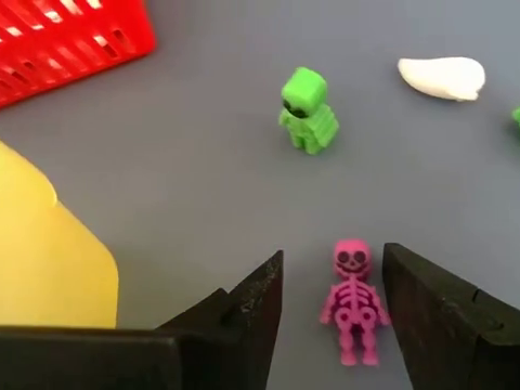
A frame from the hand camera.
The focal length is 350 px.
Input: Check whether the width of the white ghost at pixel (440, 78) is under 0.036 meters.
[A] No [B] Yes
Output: [B] Yes
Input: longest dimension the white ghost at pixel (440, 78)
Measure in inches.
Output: 1.1 inches
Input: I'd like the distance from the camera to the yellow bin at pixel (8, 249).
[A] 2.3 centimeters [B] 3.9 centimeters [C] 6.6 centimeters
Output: [C] 6.6 centimeters
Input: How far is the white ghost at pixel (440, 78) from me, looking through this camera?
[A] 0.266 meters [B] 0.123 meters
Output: [B] 0.123 meters
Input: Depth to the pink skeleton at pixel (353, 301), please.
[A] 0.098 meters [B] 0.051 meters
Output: [A] 0.098 meters
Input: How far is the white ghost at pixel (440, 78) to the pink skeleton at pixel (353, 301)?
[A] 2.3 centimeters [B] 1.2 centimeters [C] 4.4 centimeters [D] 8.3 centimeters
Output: [D] 8.3 centimeters
